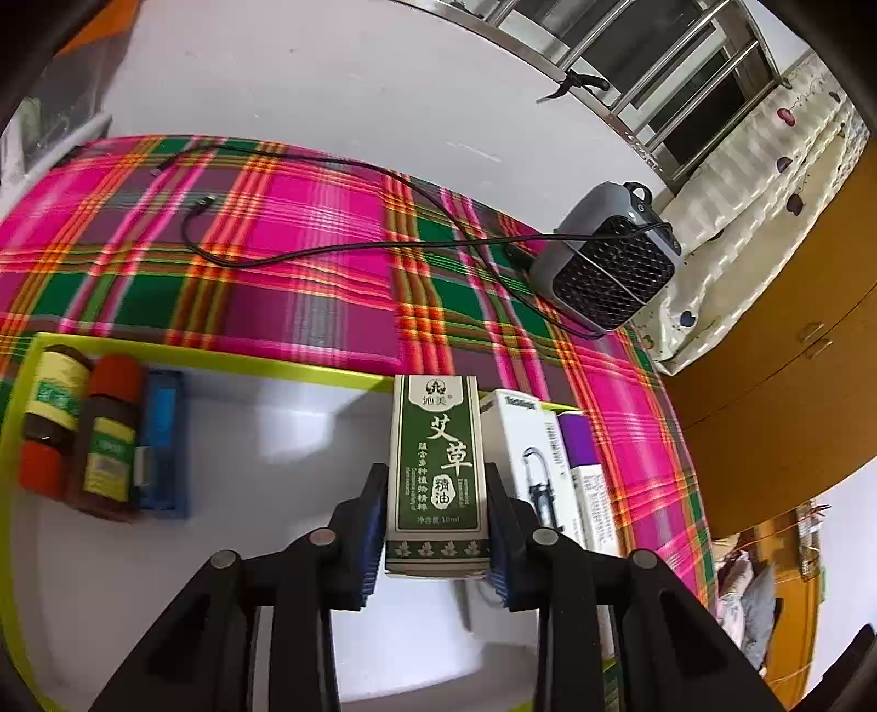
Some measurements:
For my lab report, what is the width of the green essential-oil box at column 437, row 498?
(A) 1.2 in
(B) 1.7 in
(A) 1.2 in

Give me the range from the camera to the green essential-oil box at column 437, row 498.
(A) 2.4 in
(B) 3.8 in
(C) 1.5 in
(B) 3.8 in

